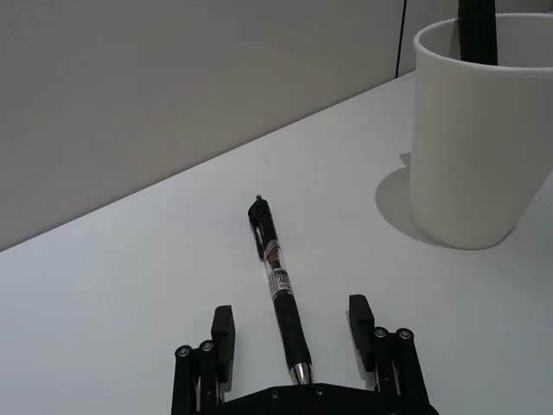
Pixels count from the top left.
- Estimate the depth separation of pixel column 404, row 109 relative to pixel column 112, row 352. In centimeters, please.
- It's 18.5 cm deeper.
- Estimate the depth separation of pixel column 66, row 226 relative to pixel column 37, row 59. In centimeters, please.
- It's 4.1 cm deeper.
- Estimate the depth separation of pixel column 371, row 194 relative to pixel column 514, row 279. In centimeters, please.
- It's 6.9 cm deeper.
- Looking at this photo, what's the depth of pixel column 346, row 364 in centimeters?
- About 16.5 cm from the camera.
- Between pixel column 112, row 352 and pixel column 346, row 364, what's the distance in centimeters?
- Approximately 12.2 cm.
